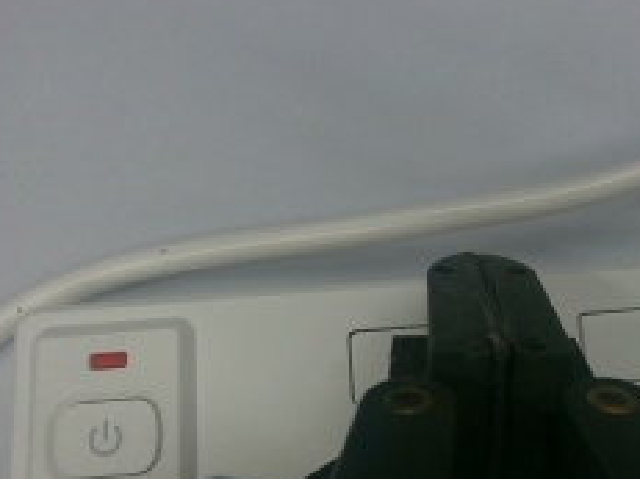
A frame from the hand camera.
**Which is farther out, the small red indicator or pixel column 311, row 106?**
Pixel column 311, row 106.

**How far apart are pixel column 217, row 65 and pixel column 369, row 325 in real space, point to point?**
Approx. 8.2cm.

**Estimate how far pixel column 250, row 131 lies from pixel column 134, row 70 in the physical scene.**
Approx. 3.3cm.

